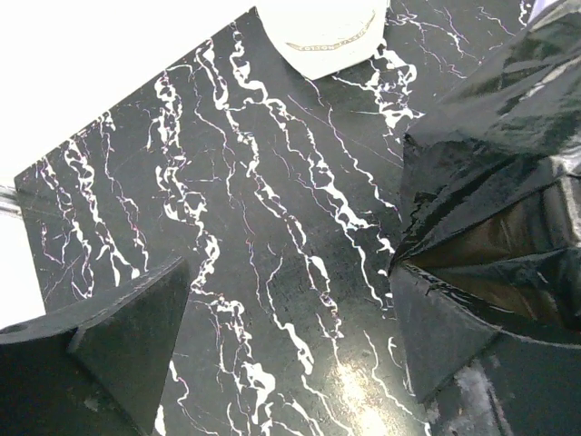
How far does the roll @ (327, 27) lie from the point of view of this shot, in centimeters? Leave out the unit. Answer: 33.1
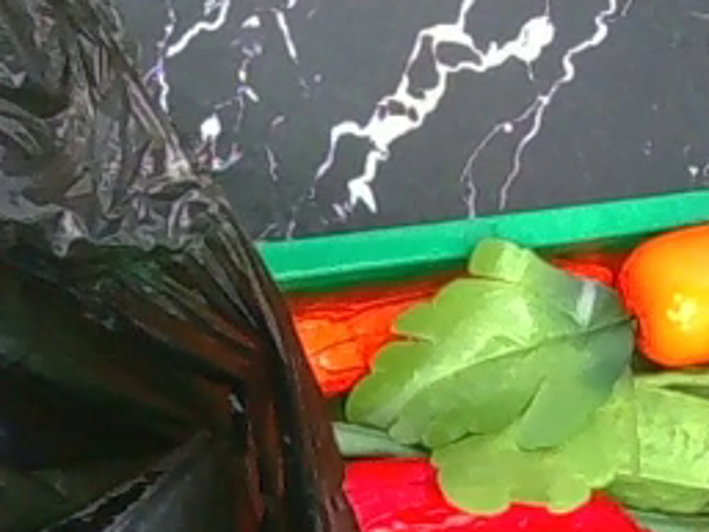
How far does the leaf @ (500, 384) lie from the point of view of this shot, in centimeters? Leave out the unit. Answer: 33.3
